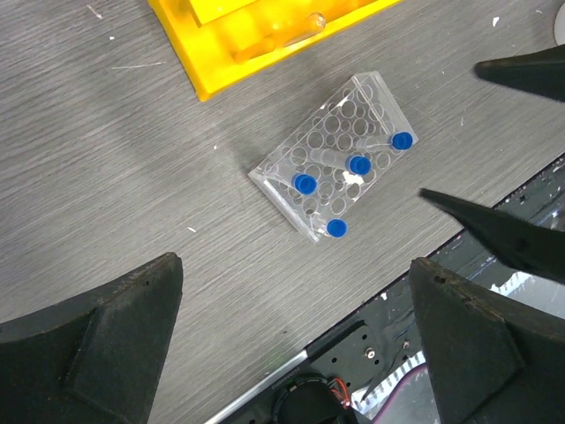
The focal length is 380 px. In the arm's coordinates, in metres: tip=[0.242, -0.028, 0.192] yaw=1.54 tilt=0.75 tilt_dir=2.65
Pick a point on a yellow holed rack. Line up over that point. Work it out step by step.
Yellow holed rack: pixel (231, 35)
Spot straight below the gripper: (212, 192)
Gap right in the image ~ 0.016 m
Gap up in the image ~ 0.118 m
Image right, in the arm's axes = (cos(yaw), sin(yaw)) = (cos(1.54), sin(1.54)) = (0.031, 1.000)
Image up, in the arm's axes = (-sin(yaw), cos(yaw)) = (-1.000, 0.031)
Move = gap right * image right + gap up * image up = 0.016 * (0.031, 1.000) + 0.118 * (-1.000, 0.031) = (-0.118, 0.020) m
Target = tip + move = (0.242, -0.028) + (-0.118, 0.020) = (0.124, -0.008) m
Distance to move = sqrt((-0.118)**2 + 0.020**2) = 0.120 m
Lined up to begin with (within 0.02 m)? 0.120 >= 0.02, so no
